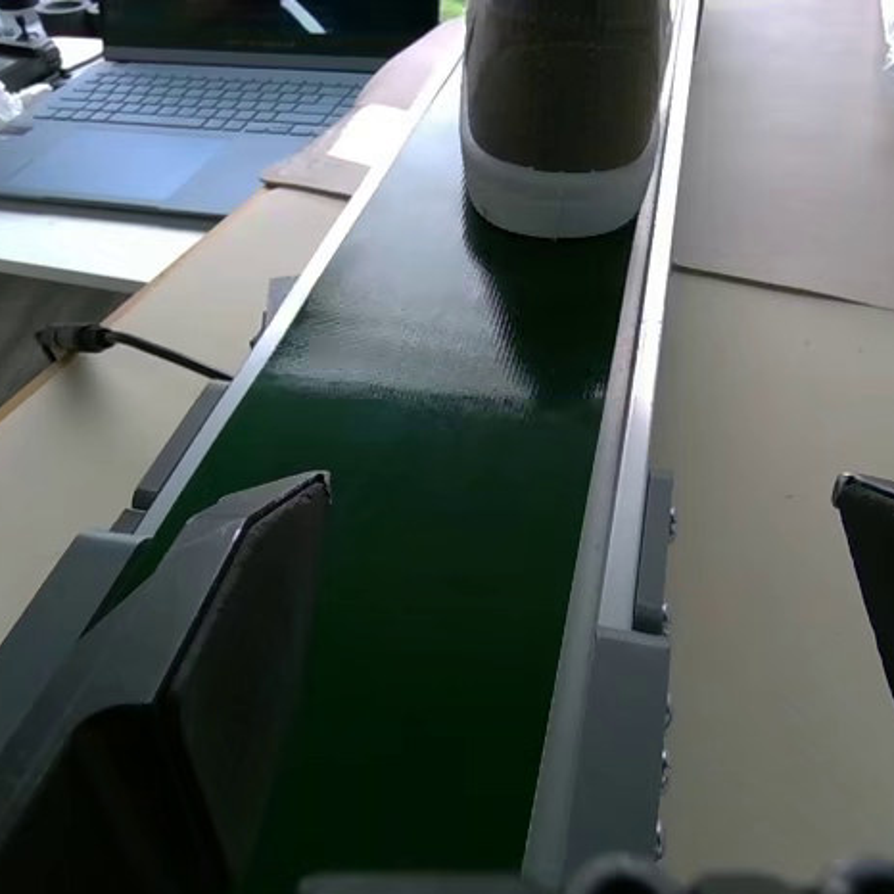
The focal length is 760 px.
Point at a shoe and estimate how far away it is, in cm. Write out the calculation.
Location: (559, 100)
Endpoints: (461, 118), (655, 118)
Span in pixels = 655 − 461 = 194 px
True span ≈ 5.3 cm
Distance = focal length × true span ÷ span in pixels = 760 × 5.3 ÷ 194 = 20.8 cm
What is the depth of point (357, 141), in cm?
38.7
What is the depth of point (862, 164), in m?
0.367
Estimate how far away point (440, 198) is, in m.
0.235
